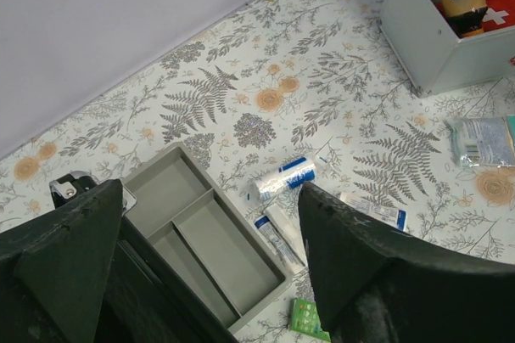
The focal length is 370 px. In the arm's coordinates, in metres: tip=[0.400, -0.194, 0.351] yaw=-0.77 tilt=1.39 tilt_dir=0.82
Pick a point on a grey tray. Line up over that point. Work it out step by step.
Grey tray: pixel (185, 216)
Going straight down, the gripper lands at: (246, 295)
Offset right in the image ≈ -0.075 m
Offset up in the image ≈ 0.096 m
Image right, in the arm's axes = (cos(yaw), sin(yaw)) = (cos(-0.77), sin(-0.77)) = (0.718, -0.696)
Image up, in the arm's axes = (-sin(yaw), cos(yaw)) = (0.696, 0.718)
Move = offset right · image right + offset up · image up = -0.075 · (0.718, -0.696) + 0.096 · (0.696, 0.718) = (0.013, 0.121) m
Goal = tip + move = (0.400, -0.194) + (0.013, 0.121) = (0.413, -0.073) m
Length of the move = √(0.013² + 0.121²) = 0.122 m
Already lined up (within 0.02 m)? 0.122 ≥ 0.02, so no
